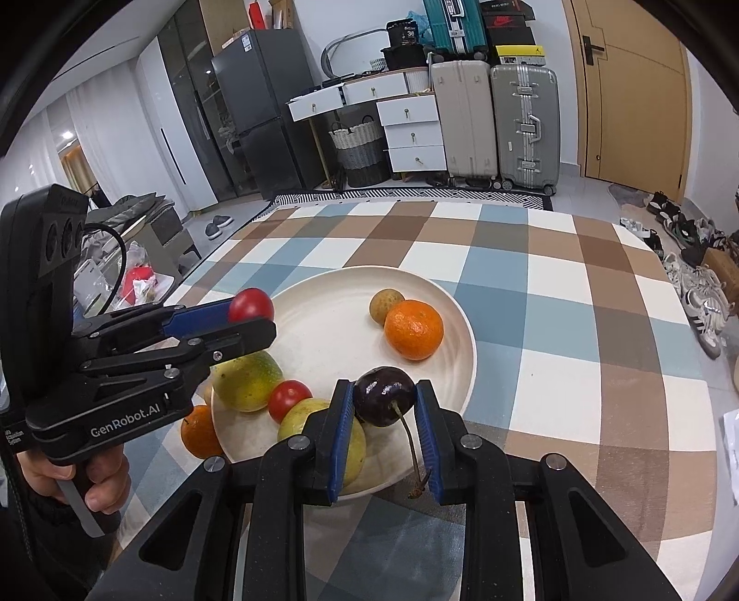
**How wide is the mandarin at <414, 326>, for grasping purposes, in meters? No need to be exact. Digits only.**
0.05

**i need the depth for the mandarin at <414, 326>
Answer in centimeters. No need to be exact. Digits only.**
21

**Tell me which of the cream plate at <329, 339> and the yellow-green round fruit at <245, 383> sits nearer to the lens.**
yellow-green round fruit

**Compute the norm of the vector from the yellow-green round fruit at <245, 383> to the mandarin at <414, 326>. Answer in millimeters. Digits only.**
138

